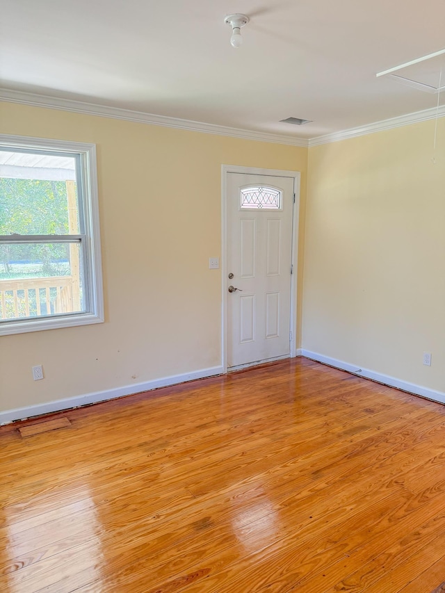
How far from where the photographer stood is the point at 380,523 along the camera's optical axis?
2094 mm

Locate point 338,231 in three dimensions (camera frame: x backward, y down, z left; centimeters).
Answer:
(-436, -72, -129)

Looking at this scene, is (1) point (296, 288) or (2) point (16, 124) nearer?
(2) point (16, 124)

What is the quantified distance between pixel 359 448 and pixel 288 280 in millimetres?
2316

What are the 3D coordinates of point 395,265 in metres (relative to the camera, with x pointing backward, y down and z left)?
(-3.81, -0.30, -1.67)

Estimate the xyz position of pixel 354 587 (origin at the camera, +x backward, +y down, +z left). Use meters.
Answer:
(-1.71, 1.27, -0.58)

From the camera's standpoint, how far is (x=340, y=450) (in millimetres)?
2797

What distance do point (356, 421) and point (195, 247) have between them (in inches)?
86.0

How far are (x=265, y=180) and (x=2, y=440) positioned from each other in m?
3.47

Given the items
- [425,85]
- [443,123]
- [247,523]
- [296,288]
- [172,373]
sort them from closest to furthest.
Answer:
[247,523] < [425,85] < [443,123] < [172,373] < [296,288]

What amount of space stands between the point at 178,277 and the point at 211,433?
1.56 meters

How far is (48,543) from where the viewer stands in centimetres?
196

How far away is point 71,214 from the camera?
11.1 ft

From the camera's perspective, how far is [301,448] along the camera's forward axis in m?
2.83

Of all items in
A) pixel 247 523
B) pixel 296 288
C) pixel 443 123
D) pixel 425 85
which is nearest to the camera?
pixel 247 523

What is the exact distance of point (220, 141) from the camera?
3990 mm

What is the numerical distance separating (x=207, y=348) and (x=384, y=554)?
2.60 m

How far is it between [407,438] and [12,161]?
370 centimetres

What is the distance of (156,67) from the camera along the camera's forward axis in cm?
246

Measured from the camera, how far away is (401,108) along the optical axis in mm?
3338

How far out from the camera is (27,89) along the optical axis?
288 cm
